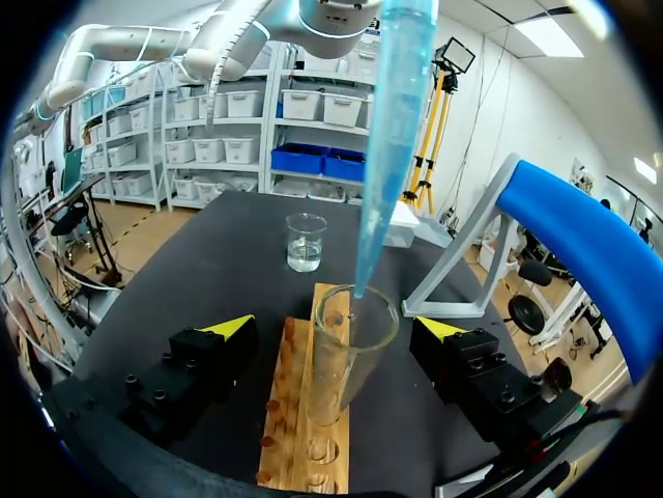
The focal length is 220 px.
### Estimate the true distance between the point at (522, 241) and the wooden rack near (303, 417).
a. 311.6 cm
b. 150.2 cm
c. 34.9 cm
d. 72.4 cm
a.

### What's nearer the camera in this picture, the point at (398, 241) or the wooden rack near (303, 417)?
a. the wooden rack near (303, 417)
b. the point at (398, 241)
a.

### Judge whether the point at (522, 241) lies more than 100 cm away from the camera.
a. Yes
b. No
a.

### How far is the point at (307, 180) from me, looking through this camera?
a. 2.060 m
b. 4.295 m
a.

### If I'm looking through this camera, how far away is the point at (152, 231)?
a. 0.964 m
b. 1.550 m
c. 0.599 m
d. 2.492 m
b.

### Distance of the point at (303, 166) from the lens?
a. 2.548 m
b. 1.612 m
b.

